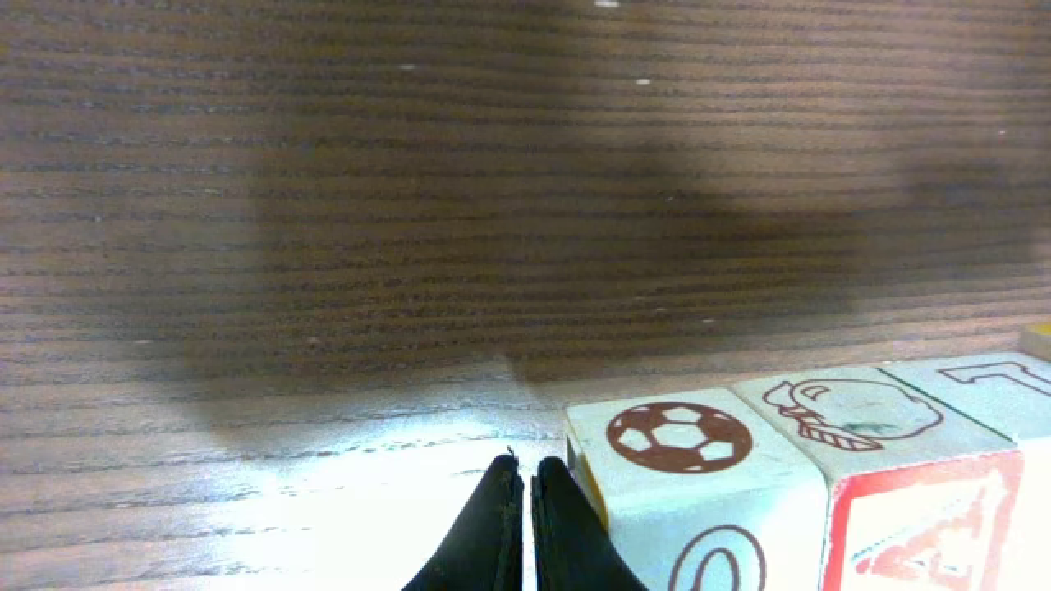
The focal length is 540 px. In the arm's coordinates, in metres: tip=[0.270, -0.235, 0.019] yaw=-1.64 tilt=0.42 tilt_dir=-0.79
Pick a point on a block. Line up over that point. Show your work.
Block: at (706, 493)
Going straight down, the gripper lands at: (489, 425)
Offset right in the picture ~ 0.017 m
Offset up in the picture ~ 0.011 m, ignoring height (the point only appears below the landing spot because of the viewpoint)
Picture right, in the arm's axes = (cos(yaw), sin(yaw)) = (cos(-1.64), sin(-1.64)) = (-0.069, -0.998)
Picture up, in the arm's axes = (-sin(yaw), cos(yaw)) = (0.998, -0.069)
Move = offset right * picture right + offset up * picture up = 0.017 * (-0.069, -0.998) + 0.011 * (0.998, -0.069) = (0.010, -0.018) m
New position = tip + move = (0.270, -0.235) + (0.010, -0.018) = (0.280, -0.253) m
Length of the move = sqrt(0.010**2 + (-0.018)**2) = 0.021 m
Lined up to begin with (within 0.02 m)? 0.021 >= 0.02, so no
